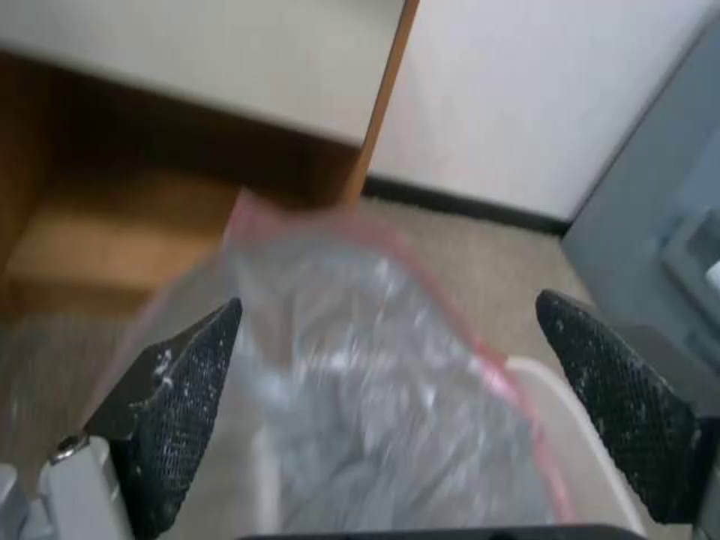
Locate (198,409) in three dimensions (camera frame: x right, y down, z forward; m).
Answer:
(-0.042, 0.026, 0.094)

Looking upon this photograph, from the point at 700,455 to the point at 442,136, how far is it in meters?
0.795

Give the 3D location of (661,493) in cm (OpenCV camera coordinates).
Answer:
(6.5, 3.5, 7.7)

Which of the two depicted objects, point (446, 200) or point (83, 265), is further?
point (446, 200)

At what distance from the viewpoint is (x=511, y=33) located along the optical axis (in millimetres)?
705

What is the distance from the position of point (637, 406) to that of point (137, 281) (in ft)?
1.677

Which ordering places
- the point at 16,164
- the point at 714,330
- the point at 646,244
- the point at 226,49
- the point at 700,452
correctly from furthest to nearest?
the point at 646,244
the point at 714,330
the point at 16,164
the point at 226,49
the point at 700,452

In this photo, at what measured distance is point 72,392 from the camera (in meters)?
0.423

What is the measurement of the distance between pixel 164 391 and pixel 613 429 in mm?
108

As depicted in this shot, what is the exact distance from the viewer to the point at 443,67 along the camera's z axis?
71.9 centimetres

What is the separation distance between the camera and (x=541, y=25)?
2.334ft

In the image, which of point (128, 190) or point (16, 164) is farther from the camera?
point (128, 190)

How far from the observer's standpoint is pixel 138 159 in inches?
21.87

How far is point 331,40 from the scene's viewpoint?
0.348 meters

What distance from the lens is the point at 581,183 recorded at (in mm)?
989

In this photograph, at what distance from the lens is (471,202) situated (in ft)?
3.057

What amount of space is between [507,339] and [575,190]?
1.571ft

